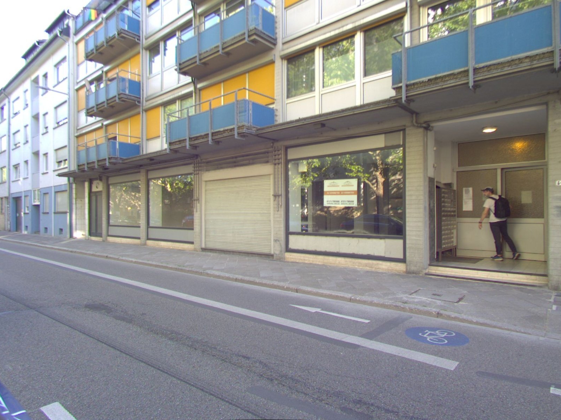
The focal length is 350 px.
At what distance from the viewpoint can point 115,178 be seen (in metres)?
17.6

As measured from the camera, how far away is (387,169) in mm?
15696

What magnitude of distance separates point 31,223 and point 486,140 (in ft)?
99.3

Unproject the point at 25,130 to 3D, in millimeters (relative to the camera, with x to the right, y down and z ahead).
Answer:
(-20880, -6311, 27874)

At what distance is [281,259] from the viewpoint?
10.5 meters

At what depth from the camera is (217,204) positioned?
12459 millimetres

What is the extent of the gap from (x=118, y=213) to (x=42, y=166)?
10926 mm

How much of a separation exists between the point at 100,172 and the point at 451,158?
53.1 feet

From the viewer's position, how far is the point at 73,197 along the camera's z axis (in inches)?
817

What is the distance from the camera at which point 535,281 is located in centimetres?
686

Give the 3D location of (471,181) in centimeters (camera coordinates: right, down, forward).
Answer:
(509, -74, 953)

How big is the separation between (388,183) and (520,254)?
26.4ft

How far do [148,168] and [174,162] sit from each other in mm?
2099

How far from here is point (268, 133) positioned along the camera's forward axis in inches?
378

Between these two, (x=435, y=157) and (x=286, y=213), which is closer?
(x=435, y=157)

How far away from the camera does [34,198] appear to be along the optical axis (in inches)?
1032

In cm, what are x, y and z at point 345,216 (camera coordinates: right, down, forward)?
(373, 36, 2045)

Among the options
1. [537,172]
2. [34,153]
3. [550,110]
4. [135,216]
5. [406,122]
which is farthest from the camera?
[34,153]

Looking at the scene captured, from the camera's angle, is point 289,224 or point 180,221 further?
point 180,221

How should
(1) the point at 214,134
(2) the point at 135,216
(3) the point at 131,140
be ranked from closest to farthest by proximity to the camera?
(1) the point at 214,134
(3) the point at 131,140
(2) the point at 135,216

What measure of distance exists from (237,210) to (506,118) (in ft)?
25.5

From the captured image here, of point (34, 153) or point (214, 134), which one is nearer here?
point (214, 134)

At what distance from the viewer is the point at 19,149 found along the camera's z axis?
28759 mm
